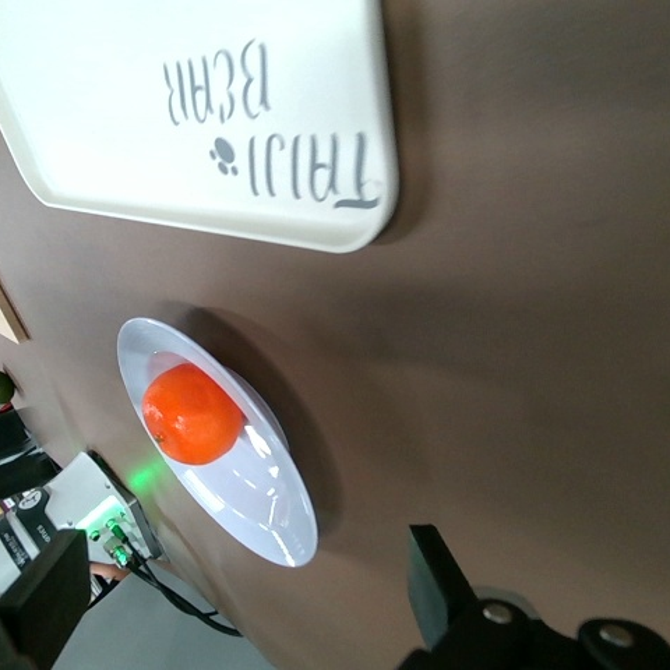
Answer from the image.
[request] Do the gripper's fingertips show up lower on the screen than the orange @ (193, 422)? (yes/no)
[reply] Yes.
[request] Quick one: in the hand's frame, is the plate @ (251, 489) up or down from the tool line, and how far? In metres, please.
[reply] The up/down offset of the plate @ (251, 489) from the tool axis, in gripper coordinates, is 0.094 m down.
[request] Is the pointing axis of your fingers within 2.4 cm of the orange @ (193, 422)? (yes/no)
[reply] No
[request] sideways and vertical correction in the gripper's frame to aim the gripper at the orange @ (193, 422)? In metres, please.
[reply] It's 0.050 m to the left and 0.021 m down in the gripper's frame.
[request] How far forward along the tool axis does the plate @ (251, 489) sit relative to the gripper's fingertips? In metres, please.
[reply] 0.264 m.
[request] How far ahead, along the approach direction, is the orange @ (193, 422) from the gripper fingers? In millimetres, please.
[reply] 202 mm from the fingertips.
